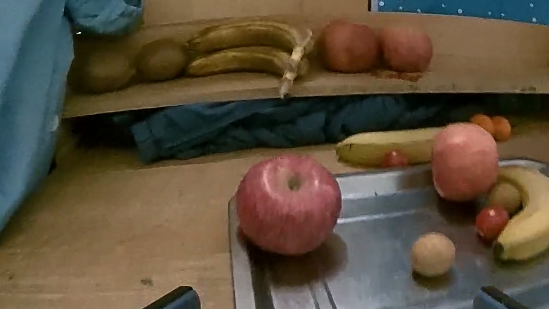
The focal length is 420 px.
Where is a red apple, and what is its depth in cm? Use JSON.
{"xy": [289, 197], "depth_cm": 24.7}
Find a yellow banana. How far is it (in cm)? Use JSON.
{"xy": [536, 226], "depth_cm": 25.6}
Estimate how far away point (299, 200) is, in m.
0.25
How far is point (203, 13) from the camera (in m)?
0.48
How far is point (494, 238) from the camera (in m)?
0.28
